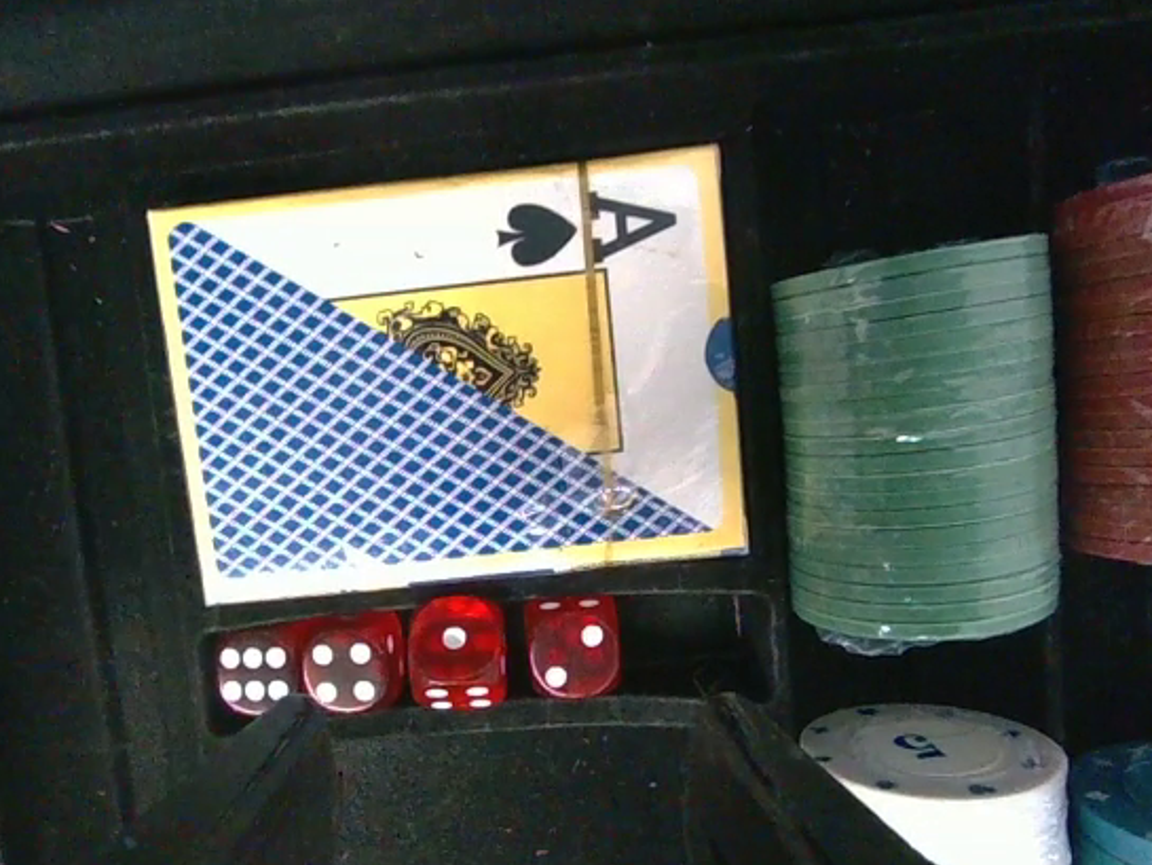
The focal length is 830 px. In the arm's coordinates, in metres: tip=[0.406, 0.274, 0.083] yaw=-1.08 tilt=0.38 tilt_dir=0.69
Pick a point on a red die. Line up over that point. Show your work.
Red die: at (459, 650)
Going straight down, the gripper lands at: (535, 611)
Error right in the picture ≈ -0.013 m
Error up in the picture ≈ -0.005 m
Picture right, in the arm's axes = (cos(yaw), sin(yaw)) = (cos(-1.08), sin(-1.08)) = (0.471, -0.882)
Picture up, in the arm's axes = (-sin(yaw), cos(yaw)) = (0.882, 0.471)
Move = error right · picture right + error up · picture up = -0.013 · (0.471, -0.882) + (-0.005) · (0.882, 0.471) = (-0.011, 0.009) m
Target = tip + move = (0.406, 0.274) + (-0.011, 0.009) = (0.395, 0.283) m
Distance to move = √((-0.011)² + 0.009²) = 0.014 m
Lined up already (within 0.02 m)? 0.014 < 0.02, so yes
